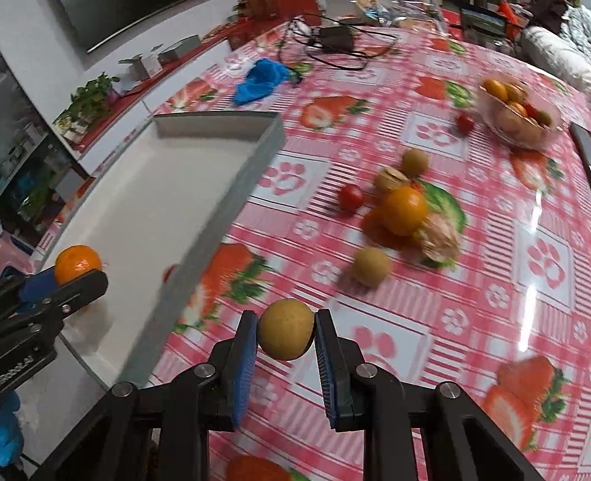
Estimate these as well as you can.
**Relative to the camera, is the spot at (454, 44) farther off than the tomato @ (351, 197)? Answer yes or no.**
Yes.

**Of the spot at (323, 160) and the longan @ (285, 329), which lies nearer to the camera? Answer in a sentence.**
The longan @ (285, 329) is nearer.

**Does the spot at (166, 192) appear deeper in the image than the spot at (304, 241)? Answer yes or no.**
Yes.

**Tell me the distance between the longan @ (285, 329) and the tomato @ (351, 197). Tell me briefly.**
About 13.2 centimeters, straight-line.

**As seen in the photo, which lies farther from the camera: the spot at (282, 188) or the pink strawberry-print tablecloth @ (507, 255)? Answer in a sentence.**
The farther one is the spot at (282, 188).

